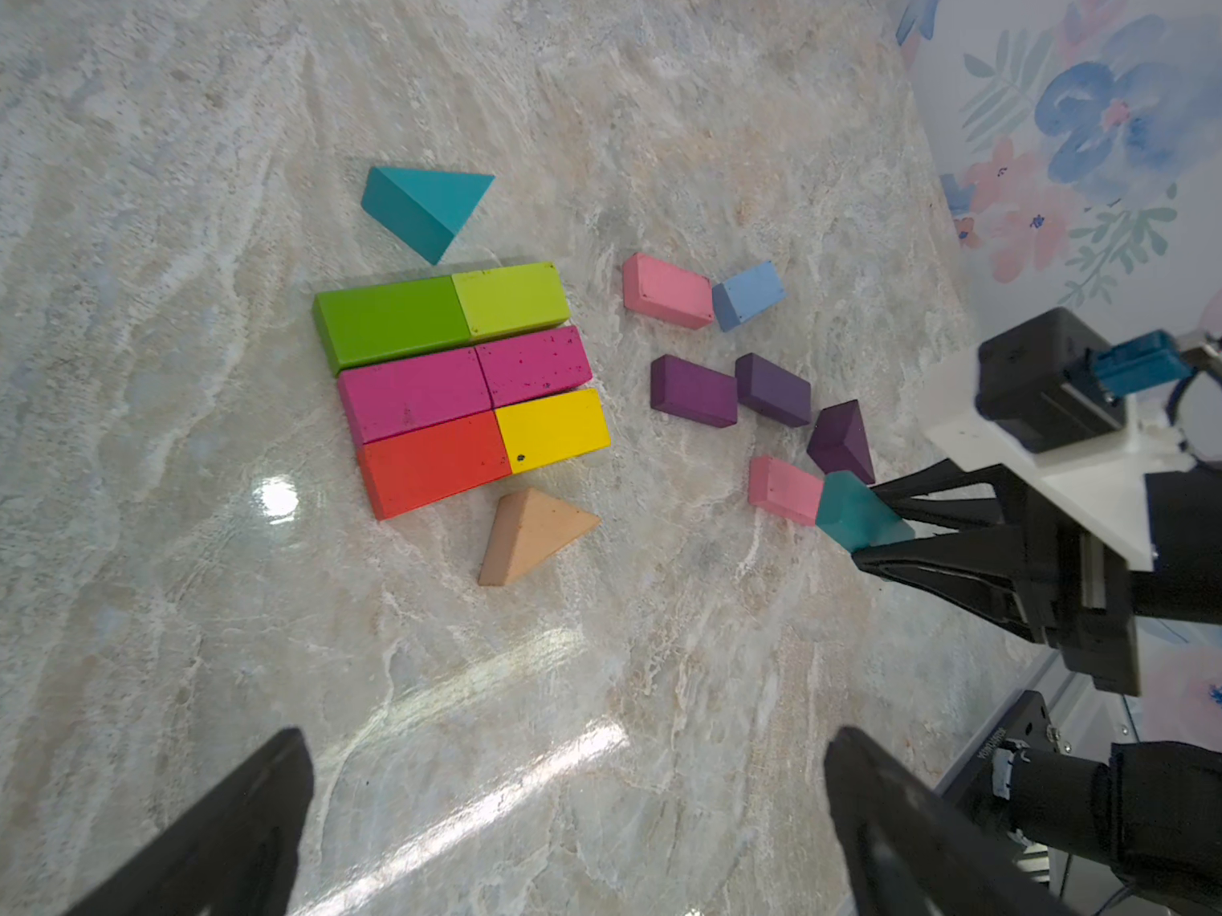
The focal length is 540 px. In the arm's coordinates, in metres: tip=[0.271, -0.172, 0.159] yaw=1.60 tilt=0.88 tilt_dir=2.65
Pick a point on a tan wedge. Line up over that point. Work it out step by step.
Tan wedge: pixel (530, 537)
Where the gripper would land: (385, 664)
Offset right in the image: about 0.049 m
Offset up in the image: about 0.047 m
Image right, in the arm's axes = (cos(yaw), sin(yaw)) = (cos(1.60), sin(1.60)) = (-0.029, 1.000)
Image up, in the arm's axes = (-sin(yaw), cos(yaw)) = (-1.000, -0.029)
Move = offset right * image right + offset up * image up = 0.049 * (-0.029, 1.000) + 0.047 * (-1.000, -0.029) = (-0.048, 0.048) m
Target = tip + move = (0.271, -0.172) + (-0.048, 0.048) = (0.223, -0.124) m
Length of the move = sqrt((-0.048)^2 + 0.048^2) = 0.068 m
Lined up already (within 0.02 m)? 0.068 >= 0.02, so no
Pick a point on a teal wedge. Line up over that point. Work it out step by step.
Teal wedge: pixel (427, 207)
Where the gripper would land: (385, 664)
Offset right in the image: about -0.004 m
Offset up in the image: about 0.177 m
Image right, in the arm's axes = (cos(yaw), sin(yaw)) = (cos(1.60), sin(1.60)) = (-0.029, 1.000)
Image up, in the arm's axes = (-sin(yaw), cos(yaw)) = (-1.000, -0.029)
Move = offset right * image right + offset up * image up = -0.004 * (-0.029, 1.000) + 0.177 * (-1.000, -0.029) = (-0.177, -0.009) m
Target = tip + move = (0.271, -0.172) + (-0.177, -0.009) = (0.094, -0.181) m
Length of the move = sqrt((-0.177)^2 + (-0.009)^2) = 0.177 m
Lined up already (within 0.02 m)? 0.177 >= 0.02, so no
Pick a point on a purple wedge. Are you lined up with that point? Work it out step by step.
Purple wedge: pixel (842, 442)
Where the gripper would land: (385, 664)
Offset right in the image: about 0.288 m
Offset up in the image: about 0.118 m
Image right, in the arm's axes = (cos(yaw), sin(yaw)) = (cos(1.60), sin(1.60)) = (-0.029, 1.000)
Image up, in the arm's axes = (-sin(yaw), cos(yaw)) = (-1.000, -0.029)
Move = offset right * image right + offset up * image up = 0.288 * (-0.029, 1.000) + 0.118 * (-1.000, -0.029) = (-0.126, 0.285) m
Target = tip + move = (0.271, -0.172) + (-0.126, 0.285) = (0.145, 0.113) m
Length of the move = sqrt((-0.126)^2 + 0.285^2) = 0.312 m
Lined up (within 0.02 m)? 0.312 >= 0.02, so no
